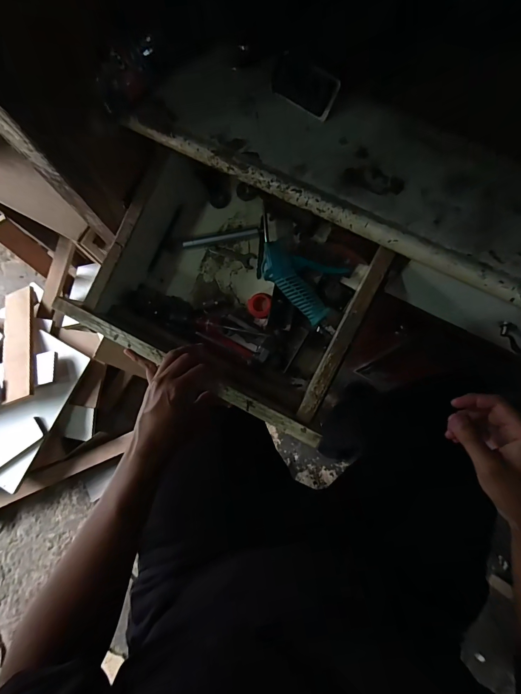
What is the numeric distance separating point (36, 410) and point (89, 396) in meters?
0.15

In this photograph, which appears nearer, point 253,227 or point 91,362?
point 253,227

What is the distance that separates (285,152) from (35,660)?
1.822 feet

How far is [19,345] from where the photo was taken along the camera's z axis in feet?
3.51

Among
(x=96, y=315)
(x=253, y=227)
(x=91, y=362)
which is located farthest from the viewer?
(x=91, y=362)

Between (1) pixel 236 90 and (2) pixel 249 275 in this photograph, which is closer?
(1) pixel 236 90

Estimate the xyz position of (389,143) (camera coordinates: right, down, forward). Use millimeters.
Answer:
(144, -228, 377)

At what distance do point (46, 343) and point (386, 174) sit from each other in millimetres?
1112

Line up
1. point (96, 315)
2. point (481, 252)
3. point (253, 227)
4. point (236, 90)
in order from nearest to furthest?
1. point (481, 252)
2. point (236, 90)
3. point (96, 315)
4. point (253, 227)

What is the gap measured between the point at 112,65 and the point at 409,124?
33.0 centimetres

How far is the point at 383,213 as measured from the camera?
368 mm

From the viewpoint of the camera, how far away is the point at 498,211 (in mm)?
363

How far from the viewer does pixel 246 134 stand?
39.0cm

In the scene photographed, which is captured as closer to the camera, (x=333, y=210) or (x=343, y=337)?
(x=333, y=210)

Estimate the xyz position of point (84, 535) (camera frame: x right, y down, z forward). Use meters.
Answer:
(-0.185, 0.198, 0.353)

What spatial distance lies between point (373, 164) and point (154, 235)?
13.05 inches

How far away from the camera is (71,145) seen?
0.40m

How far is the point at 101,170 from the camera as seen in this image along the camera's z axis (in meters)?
0.45

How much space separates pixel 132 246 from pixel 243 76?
271mm

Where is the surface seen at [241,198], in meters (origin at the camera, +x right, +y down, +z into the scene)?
(-0.030, -0.231, 0.523)

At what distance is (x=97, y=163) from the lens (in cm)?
43.4

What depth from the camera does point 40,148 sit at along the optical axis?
0.38m

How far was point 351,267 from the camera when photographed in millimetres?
505
